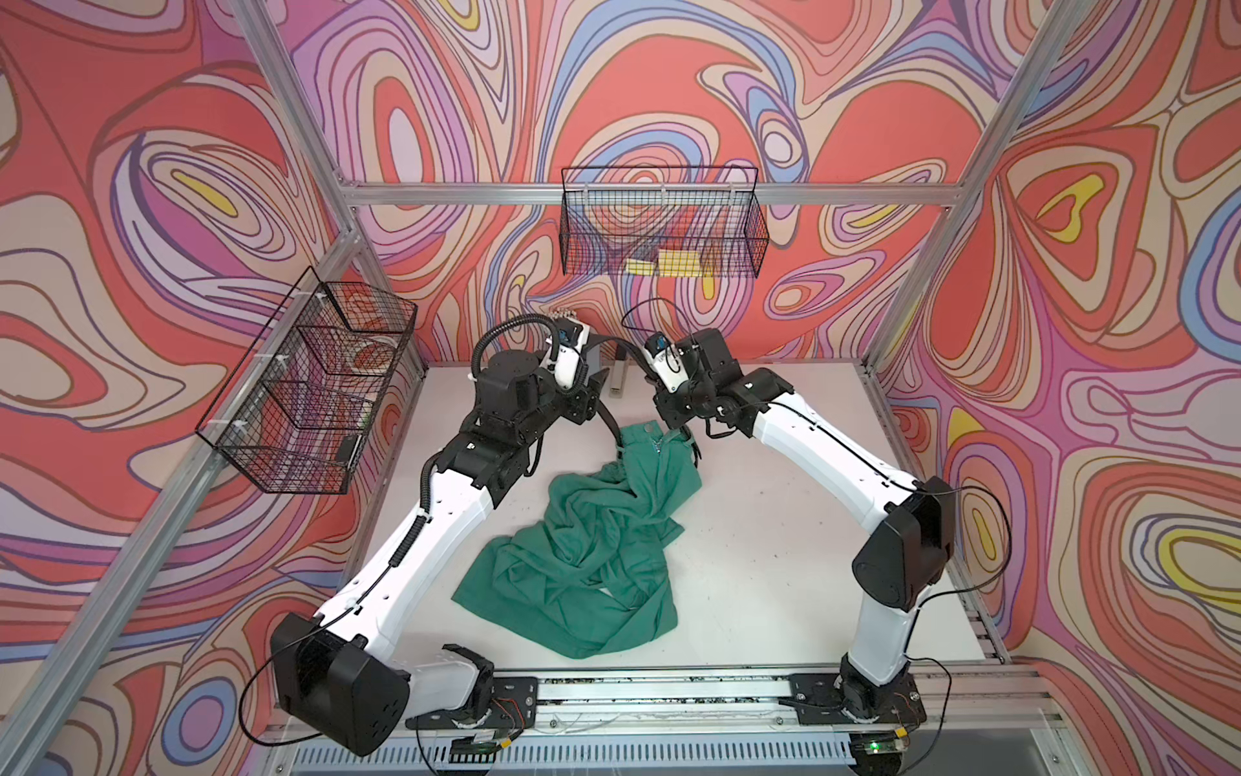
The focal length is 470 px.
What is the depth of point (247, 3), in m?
0.679
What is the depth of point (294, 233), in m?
0.808
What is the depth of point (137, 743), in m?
0.538
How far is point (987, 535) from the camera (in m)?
0.879
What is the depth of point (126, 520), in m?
0.534
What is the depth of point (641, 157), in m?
0.895
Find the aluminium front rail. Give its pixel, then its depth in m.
(973, 699), 0.766 m
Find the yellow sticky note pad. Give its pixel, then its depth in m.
(669, 268), 0.854 m
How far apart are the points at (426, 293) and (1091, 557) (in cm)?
129.8
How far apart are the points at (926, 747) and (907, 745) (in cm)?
2.6
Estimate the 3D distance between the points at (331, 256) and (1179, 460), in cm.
130.1
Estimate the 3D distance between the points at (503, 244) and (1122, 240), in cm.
101.6
